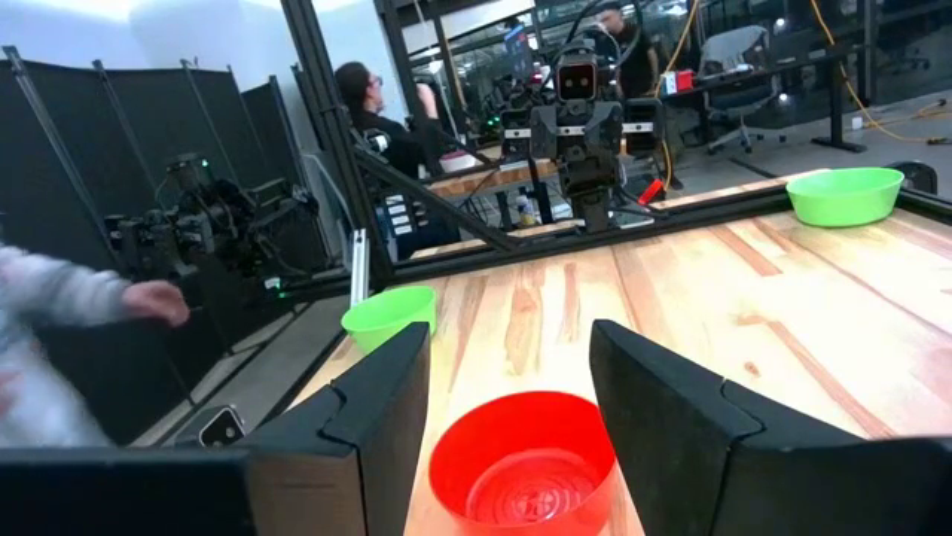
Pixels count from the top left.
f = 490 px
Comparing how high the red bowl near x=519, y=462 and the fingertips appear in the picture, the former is lower.
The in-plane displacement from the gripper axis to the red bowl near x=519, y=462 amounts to 2 centimetres to the right and 20 centimetres down.
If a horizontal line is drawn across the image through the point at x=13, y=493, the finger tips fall above it.
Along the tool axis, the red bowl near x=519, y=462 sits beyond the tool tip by 18 centimetres.
